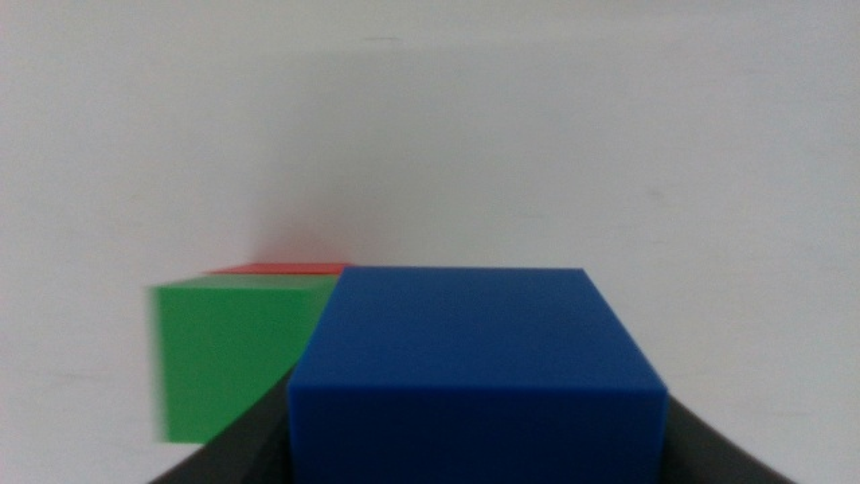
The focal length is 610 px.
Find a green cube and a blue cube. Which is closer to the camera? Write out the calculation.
Green cube: at (234, 321), depth ~ 18.3 cm
Blue cube: at (476, 378), depth ~ 9.4 cm
Comparison: 9.4 < 18.3
Closer: blue cube
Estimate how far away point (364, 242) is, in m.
0.284
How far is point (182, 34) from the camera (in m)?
0.285
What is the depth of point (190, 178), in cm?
28.5
